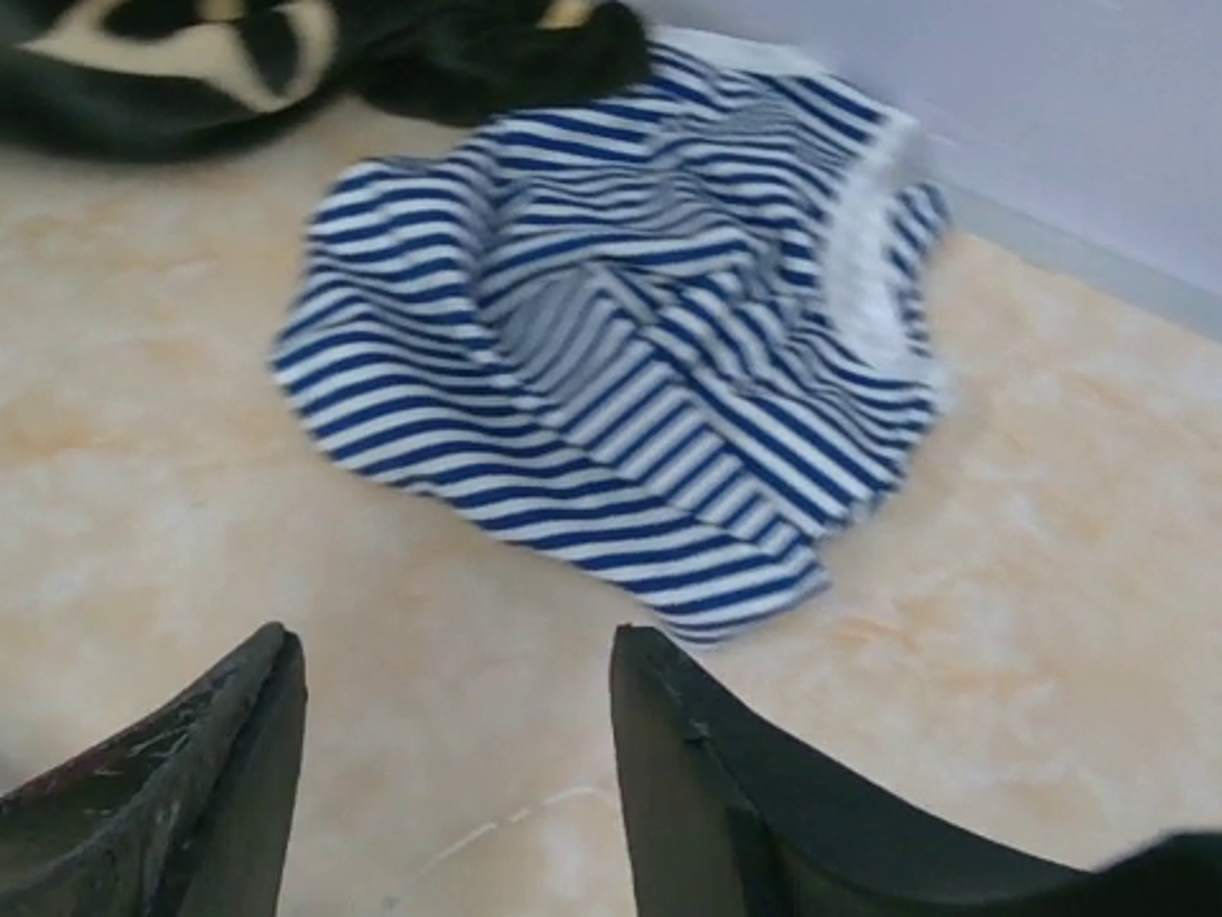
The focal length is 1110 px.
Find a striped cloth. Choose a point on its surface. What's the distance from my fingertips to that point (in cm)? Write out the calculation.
Where the fingertips would meet: pixel (462, 649), depth ≈ 14.9 cm
Striped cloth: pixel (599, 347), depth ≈ 36.7 cm
Forward = object depth - fingertip depth = 36.7 - 14.9 = 21.8 cm
Right of the fingertips ≈ 4.0 cm
Down from the fingertips ≈ -7.0 cm
Straight-line distance = sqrt(forward^2 + right^2 + down^2) = sqrt(21.8^2 + 4.0^2 + (-7.0)^2) = 23.2 cm
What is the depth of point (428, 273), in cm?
38.8
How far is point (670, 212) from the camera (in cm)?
40.0
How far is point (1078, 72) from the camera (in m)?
0.404
